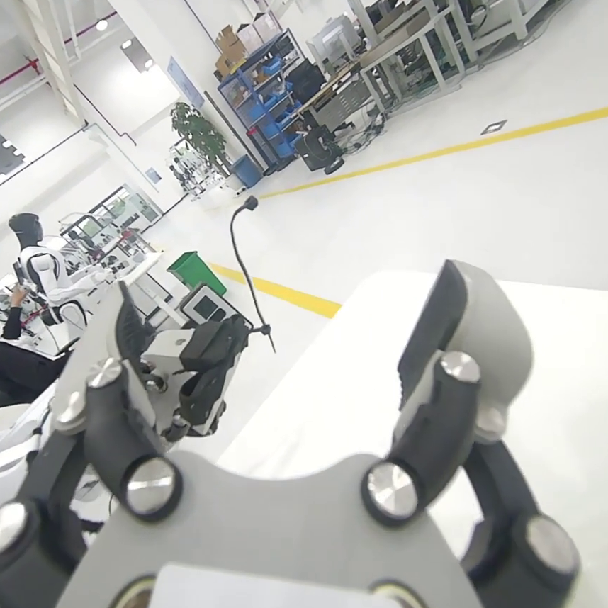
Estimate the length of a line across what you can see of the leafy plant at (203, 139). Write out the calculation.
Actual span ~ 128.1 cm
Edge pixels: (173, 108), (227, 163)
Apparent span = sqrt((227 - 173)**2 + (163 - 108)**2) = 77 px
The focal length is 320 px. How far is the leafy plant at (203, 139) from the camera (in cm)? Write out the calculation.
Distance = focal length * actual span / apparent span = 320 * 128.1 / 77 = 532.4 cm
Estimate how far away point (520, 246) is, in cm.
126.0
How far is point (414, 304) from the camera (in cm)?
45.1
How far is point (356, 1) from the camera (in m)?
3.491
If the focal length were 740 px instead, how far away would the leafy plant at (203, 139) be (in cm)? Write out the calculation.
Distance = focal length * actual span / apparent span = 740 * 128.1 / 77 = 1231.1 cm
